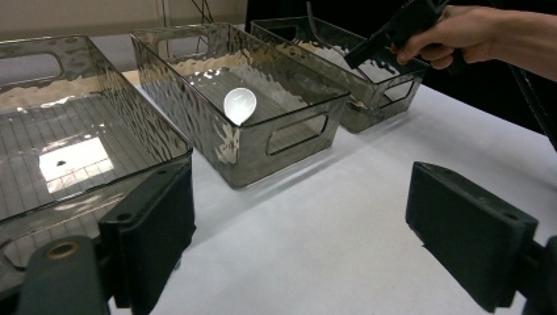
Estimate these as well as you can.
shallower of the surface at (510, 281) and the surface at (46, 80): the surface at (510, 281)
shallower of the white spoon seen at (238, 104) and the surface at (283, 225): the surface at (283, 225)
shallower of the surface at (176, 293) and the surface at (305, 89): the surface at (176, 293)
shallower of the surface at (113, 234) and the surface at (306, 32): the surface at (113, 234)
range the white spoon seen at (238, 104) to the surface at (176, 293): 0.242 meters
